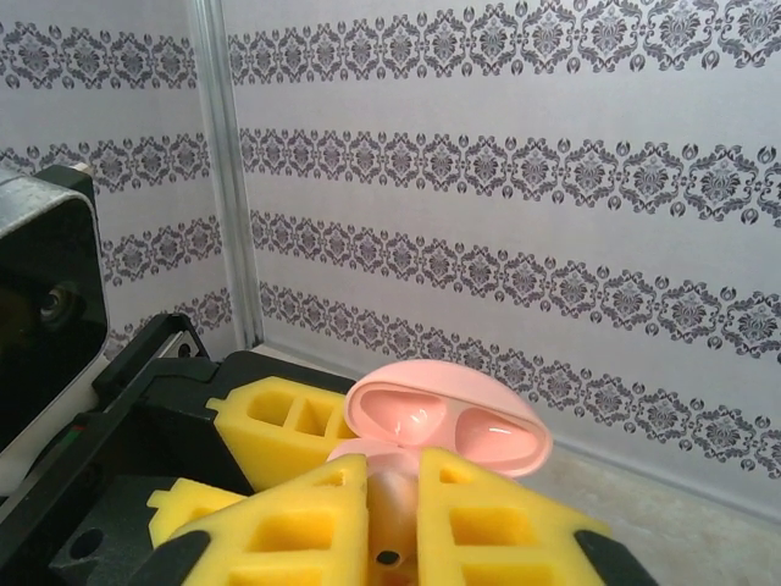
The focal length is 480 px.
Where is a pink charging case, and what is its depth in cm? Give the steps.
Pixel: (410, 405)
Endpoints: (345, 418), (537, 418)
Apparent size = 537 - 345 = 192 px
True size: about 4.3 cm
Depth = focal length * true size / apparent size = 480 * 4.3 / 192 = 10.8 cm
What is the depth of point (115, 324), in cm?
71.8
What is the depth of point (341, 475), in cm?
8.2
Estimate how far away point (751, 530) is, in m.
0.491
